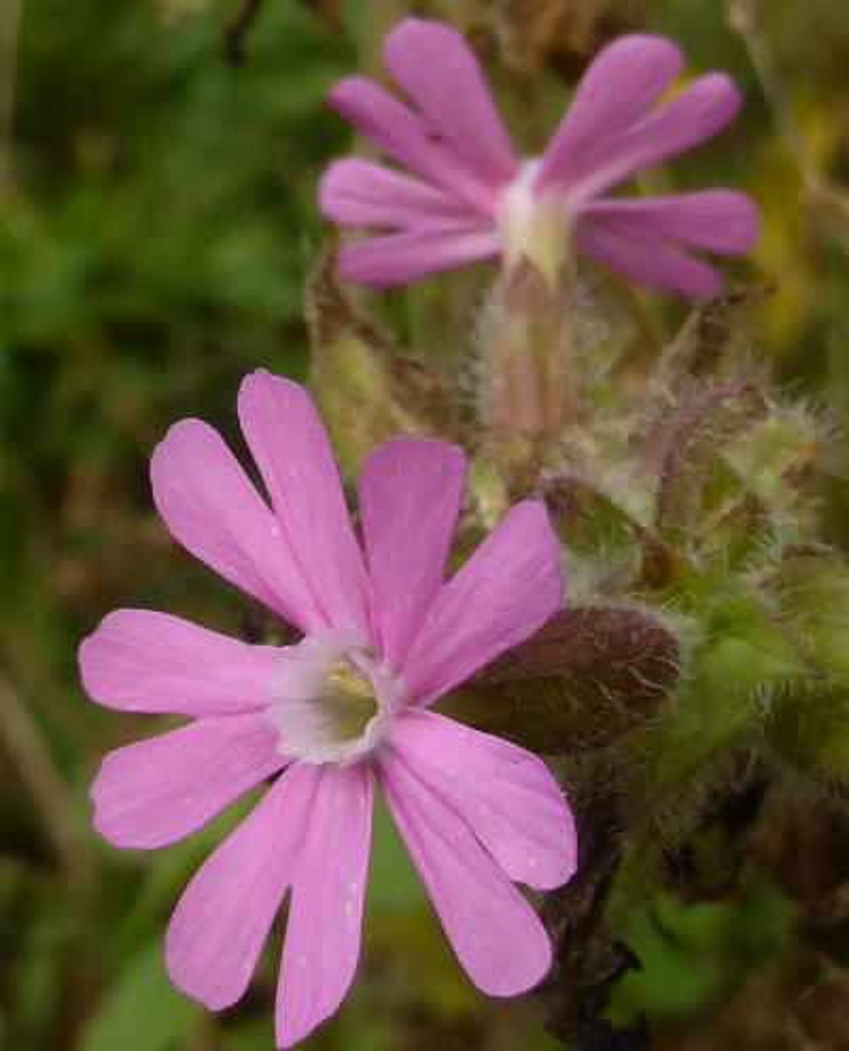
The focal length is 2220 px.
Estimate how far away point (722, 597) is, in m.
0.086
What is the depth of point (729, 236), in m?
0.102
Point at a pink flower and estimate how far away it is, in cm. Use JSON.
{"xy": [544, 185], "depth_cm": 10.2}
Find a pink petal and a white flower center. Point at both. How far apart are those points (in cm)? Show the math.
Pink petal: at (306, 493), depth: about 7.8 cm
White flower center: at (332, 699), depth: about 8.2 cm
Gap across the image: about 0.8 cm
Depth gap = 8.2 - 7.8 = 0.4 cm
Total distance = sqrt(gap across the image^2 + depth gap^2) = sqrt(0.8^2 + 0.4^2) = 0.9 cm
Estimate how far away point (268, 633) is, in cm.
9.1
